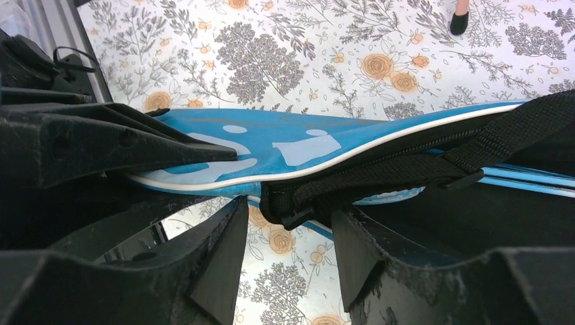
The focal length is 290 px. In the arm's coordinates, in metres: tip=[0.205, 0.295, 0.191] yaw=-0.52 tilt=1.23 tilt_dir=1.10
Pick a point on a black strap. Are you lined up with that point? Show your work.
Black strap: pixel (544, 115)
Going straight down, the gripper lands at: (288, 201)
Error right in the picture ≈ 0.097 m
Error up in the picture ≈ 0.019 m
Picture right, in the arm's axes = (cos(yaw), sin(yaw)) = (cos(-0.52), sin(-0.52)) = (0.868, -0.497)
Picture up, in the arm's axes = (-sin(yaw), cos(yaw)) = (0.497, 0.868)
Move = error right · picture right + error up · picture up = 0.097 · (0.868, -0.497) + 0.019 · (0.497, 0.868) = (0.094, -0.032) m
Goal = tip + move = (0.205, 0.295) + (0.094, -0.032) = (0.299, 0.263) m
Distance to move = √(0.094² + (-0.032)²) = 0.099 m
Lined up (within 0.02 m)? 0.099 ≥ 0.02, so no
